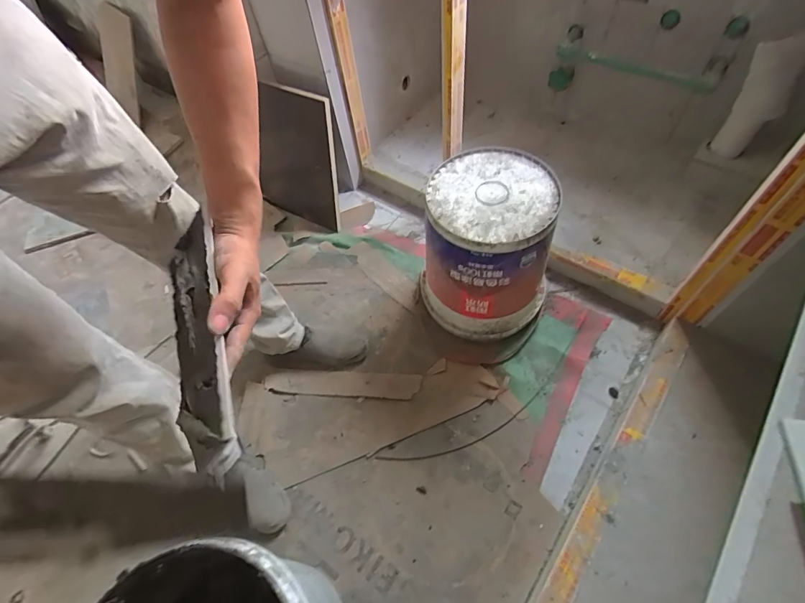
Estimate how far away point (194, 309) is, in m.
0.455
